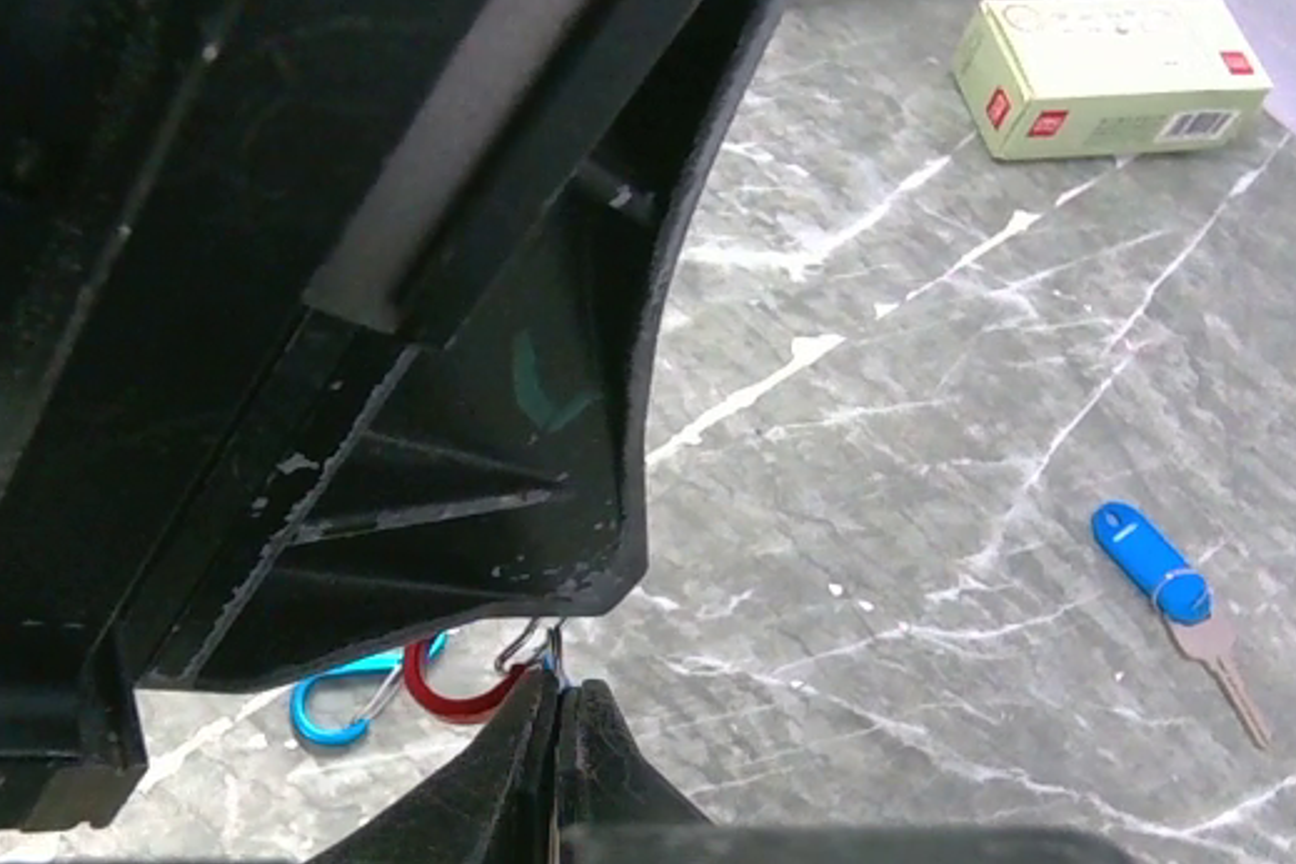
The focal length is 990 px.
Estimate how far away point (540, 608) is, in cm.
14.1
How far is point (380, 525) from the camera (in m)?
0.098
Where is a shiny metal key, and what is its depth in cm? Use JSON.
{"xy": [1202, 640], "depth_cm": 32.4}
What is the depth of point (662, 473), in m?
0.316
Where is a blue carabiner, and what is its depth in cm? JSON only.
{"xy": [315, 740], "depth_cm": 26.0}
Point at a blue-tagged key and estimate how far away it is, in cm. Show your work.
Location: (1159, 570)
Opposite edges: (1099, 508), (1204, 618)
Size in the image = sqrt((1204 - 1099)**2 + (618 - 508)**2) = 152 px
Actual size ~ 4.9 cm
Depth = focal length * actual size / size in the image = 990 * 4.9 / 152 = 31.9 cm
